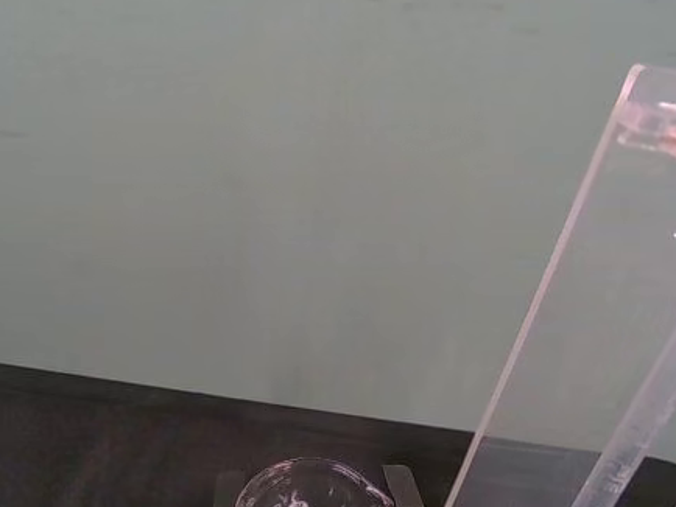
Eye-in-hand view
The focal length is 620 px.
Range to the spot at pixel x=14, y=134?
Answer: 58.9 centimeters
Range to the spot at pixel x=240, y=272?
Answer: 67.9 centimeters
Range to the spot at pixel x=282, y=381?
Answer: 76.8 centimeters
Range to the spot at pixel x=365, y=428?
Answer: 29.4 centimeters
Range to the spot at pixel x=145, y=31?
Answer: 54.7 centimeters
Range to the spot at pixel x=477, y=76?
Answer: 57.1 centimeters
